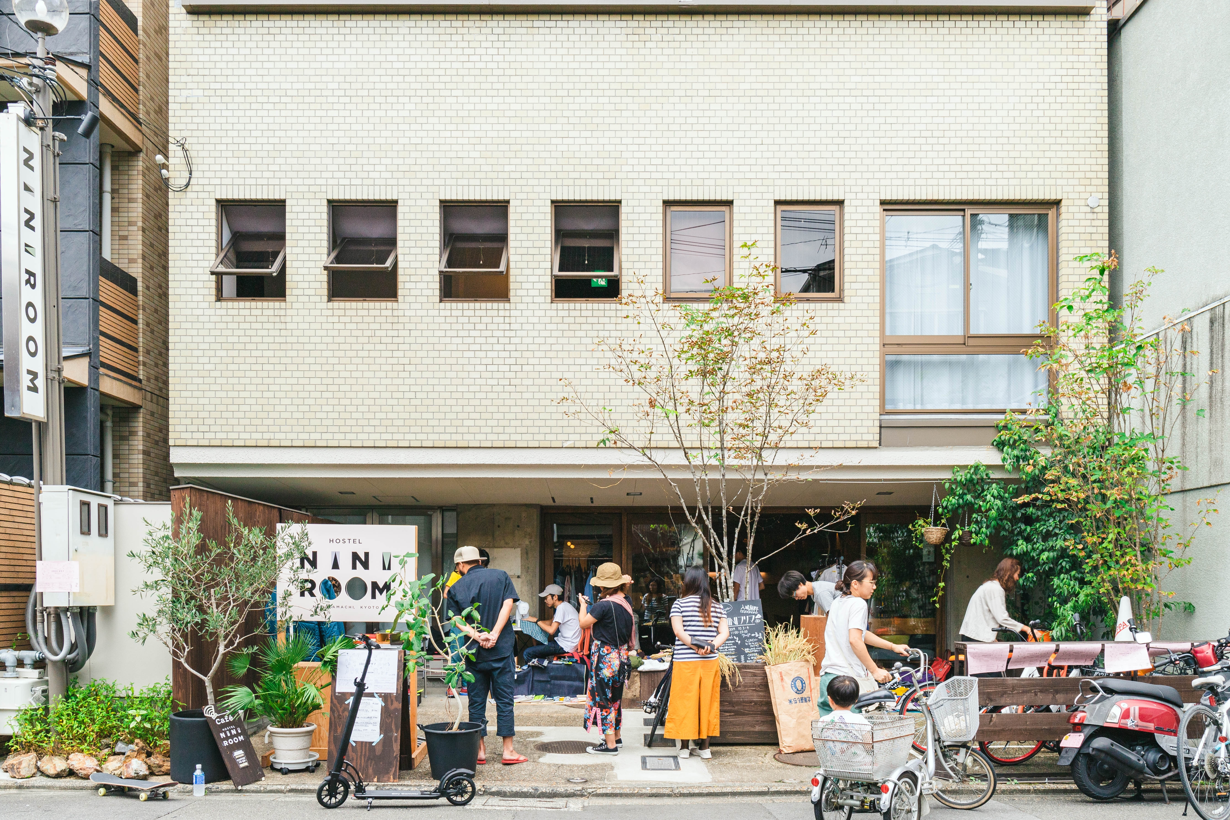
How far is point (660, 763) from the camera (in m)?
8.797
